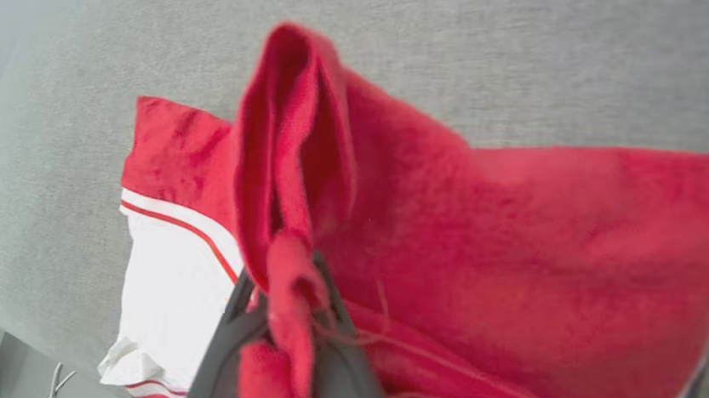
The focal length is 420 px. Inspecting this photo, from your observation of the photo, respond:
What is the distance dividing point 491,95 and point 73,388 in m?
0.957

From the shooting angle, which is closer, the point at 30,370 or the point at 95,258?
the point at 95,258

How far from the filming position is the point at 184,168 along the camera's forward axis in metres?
0.223

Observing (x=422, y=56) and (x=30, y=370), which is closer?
(x=422, y=56)

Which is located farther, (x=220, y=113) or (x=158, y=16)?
(x=158, y=16)

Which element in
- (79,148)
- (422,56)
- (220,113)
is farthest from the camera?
(79,148)

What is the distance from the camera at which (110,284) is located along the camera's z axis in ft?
0.874

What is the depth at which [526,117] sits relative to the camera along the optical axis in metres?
0.191

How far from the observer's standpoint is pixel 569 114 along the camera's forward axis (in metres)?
0.186

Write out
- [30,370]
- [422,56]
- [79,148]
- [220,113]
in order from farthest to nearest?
[30,370] → [79,148] → [220,113] → [422,56]

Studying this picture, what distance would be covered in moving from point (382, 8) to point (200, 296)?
18.8 centimetres

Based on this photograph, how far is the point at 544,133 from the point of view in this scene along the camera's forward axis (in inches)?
7.36

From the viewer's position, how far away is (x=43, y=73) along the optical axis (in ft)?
1.357

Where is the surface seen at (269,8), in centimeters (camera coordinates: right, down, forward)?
(-5.8, -12.8, 28.5)

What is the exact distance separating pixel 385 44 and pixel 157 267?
0.177 meters

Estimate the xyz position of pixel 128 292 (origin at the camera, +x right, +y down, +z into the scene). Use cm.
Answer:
(-13.7, 5.7, 23.1)

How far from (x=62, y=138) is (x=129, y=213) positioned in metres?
0.185

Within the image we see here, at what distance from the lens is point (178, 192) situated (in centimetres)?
22.3

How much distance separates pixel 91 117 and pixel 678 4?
0.382 m

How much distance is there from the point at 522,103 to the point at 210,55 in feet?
0.680

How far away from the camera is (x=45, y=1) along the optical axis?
51.8 centimetres

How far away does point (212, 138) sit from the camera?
223mm

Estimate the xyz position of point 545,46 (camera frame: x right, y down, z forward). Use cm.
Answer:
(8.0, -6.5, 20.0)
